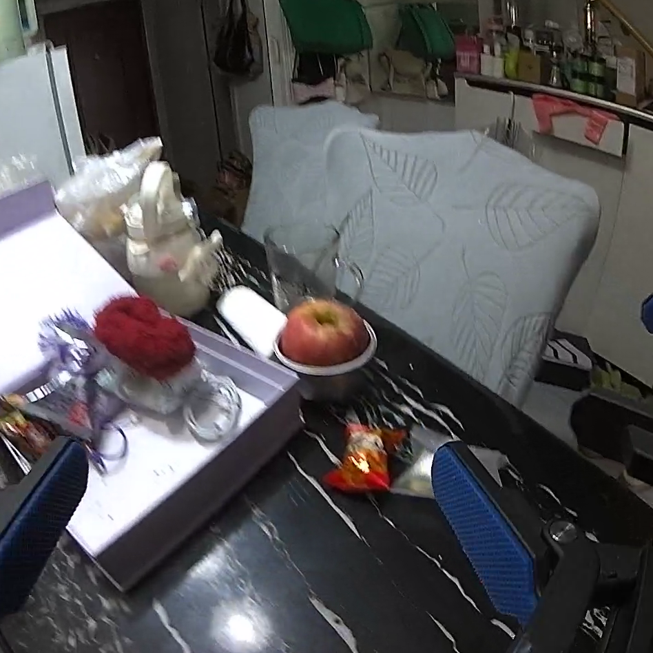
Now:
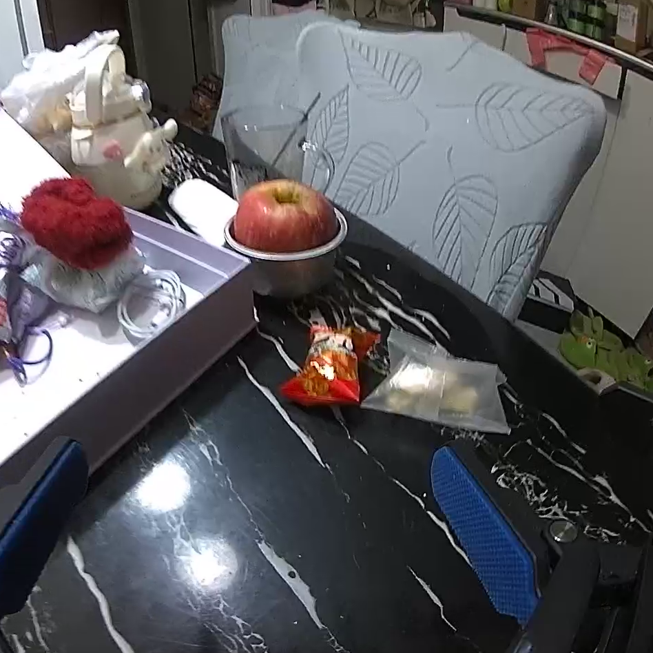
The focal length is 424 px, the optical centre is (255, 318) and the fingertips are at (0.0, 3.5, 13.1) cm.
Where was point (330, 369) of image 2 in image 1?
[365, 464]
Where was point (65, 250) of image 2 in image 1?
[140, 364]
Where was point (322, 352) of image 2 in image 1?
[358, 449]
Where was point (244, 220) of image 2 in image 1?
[292, 340]
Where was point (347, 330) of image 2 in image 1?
[378, 430]
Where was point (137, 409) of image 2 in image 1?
[210, 499]
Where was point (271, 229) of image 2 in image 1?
[315, 349]
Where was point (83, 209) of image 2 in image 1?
[154, 329]
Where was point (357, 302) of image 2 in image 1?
[385, 401]
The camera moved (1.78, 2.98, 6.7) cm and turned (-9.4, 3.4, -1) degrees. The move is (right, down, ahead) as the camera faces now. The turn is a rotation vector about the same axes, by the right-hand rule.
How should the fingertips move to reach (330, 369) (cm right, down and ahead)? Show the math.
Same point in image 1: (365, 464)
Lens distortion: too large to triangulate
Depth ≈ 25.0 cm
Right of the camera = (x - centre x) × depth / focal length = (330 - 255) × 25.0 / 424 = 4.4 cm
Down from the camera = (y - centre y) × depth / focal length = (369 - 318) × 25.0 / 424 = 3.0 cm
Offset = (right, down, depth) - fingertips = (4.4, 3.0, 25.0) - (0.0, 3.5, 13.1) = (4.4, -0.5, 11.9) cm
Would the fingertips close on that exact spot? no
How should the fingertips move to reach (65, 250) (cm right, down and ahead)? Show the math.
Same point in image 1: (140, 364)
Lens distortion: too large to triangulate
Depth ≈ 28.7 cm
Right of the camera ≈ -14.0 cm
Down from the camera ≈ -5.0 cm
Offset = (right, down, depth) - fingertips = (-14.0, -5.0, 28.7) - (0.0, 3.5, 13.1) = (-14.0, -8.5, 15.6) cm
Would the fingertips close on that exact spot? no
